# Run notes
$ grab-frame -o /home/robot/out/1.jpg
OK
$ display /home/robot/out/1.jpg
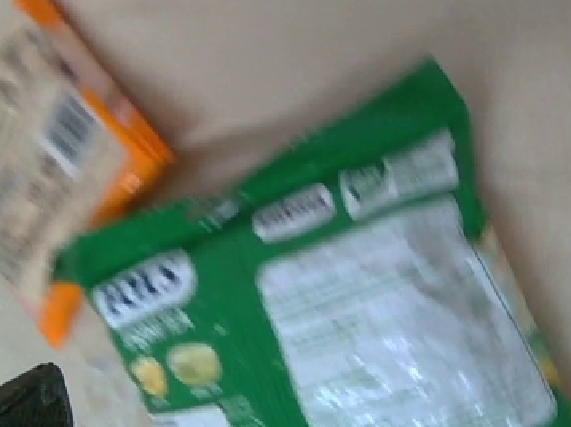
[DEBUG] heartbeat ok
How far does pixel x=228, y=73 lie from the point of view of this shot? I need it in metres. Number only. 0.182
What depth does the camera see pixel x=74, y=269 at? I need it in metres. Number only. 0.193
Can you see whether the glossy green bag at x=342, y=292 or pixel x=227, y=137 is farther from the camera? pixel x=227, y=137
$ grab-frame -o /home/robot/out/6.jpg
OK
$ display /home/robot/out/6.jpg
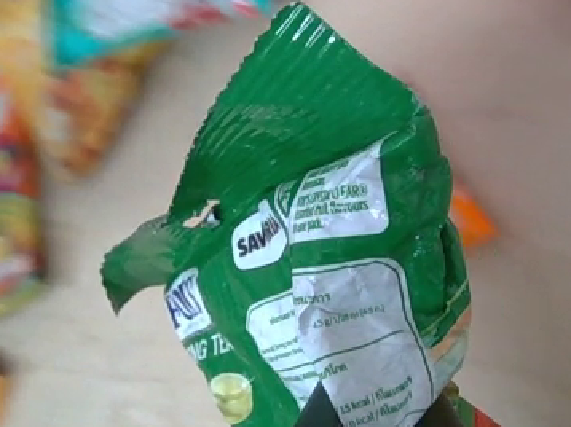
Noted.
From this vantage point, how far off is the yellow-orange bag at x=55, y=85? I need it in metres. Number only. 0.388
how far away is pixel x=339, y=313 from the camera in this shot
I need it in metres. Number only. 0.081
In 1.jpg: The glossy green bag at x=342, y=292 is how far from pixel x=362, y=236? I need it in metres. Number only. 0.014
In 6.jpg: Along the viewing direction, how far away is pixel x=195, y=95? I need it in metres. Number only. 0.336
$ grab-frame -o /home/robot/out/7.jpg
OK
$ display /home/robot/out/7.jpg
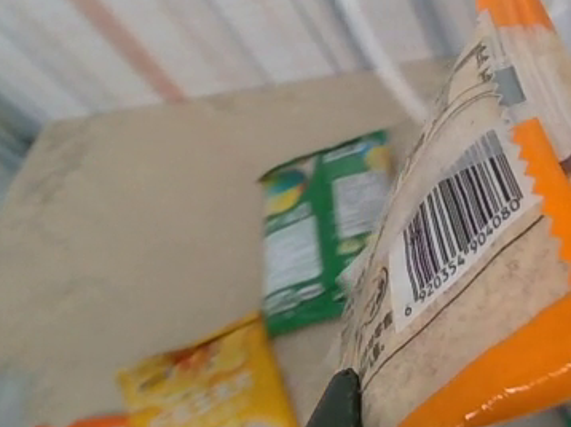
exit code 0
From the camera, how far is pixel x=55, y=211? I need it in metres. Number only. 0.802
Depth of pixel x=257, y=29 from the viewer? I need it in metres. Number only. 0.653
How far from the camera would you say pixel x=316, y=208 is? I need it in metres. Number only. 0.549
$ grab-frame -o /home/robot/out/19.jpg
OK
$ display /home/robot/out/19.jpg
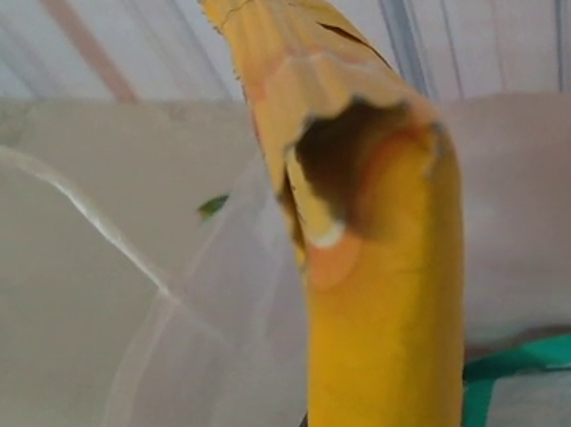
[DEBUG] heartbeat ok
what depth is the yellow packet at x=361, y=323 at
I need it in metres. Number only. 0.057
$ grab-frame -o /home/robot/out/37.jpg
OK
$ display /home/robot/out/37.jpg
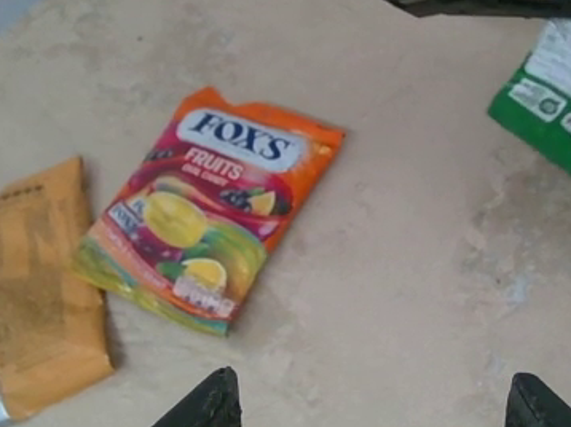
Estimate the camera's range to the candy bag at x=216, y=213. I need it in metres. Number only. 0.412
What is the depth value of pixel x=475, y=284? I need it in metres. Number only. 0.362
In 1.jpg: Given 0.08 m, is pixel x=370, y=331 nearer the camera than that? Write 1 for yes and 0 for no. 0
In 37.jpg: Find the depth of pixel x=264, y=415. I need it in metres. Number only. 0.369
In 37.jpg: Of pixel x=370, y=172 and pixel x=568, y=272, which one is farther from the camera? pixel x=370, y=172
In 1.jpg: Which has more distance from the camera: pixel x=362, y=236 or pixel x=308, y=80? pixel x=308, y=80
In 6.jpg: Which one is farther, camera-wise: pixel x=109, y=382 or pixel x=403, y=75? pixel x=109, y=382
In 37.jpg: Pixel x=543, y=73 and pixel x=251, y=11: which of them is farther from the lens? pixel x=251, y=11
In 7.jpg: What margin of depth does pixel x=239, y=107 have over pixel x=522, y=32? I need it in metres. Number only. 0.645
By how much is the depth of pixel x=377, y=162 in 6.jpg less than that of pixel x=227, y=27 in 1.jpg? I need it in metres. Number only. 0.091
